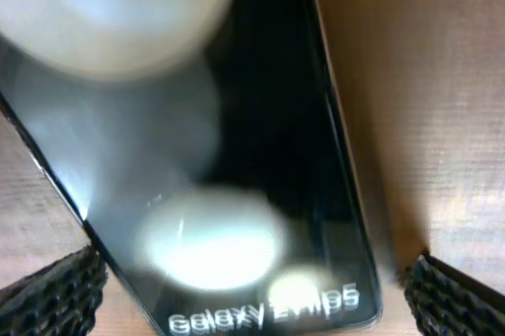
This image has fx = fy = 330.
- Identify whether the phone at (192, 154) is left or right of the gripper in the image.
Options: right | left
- left
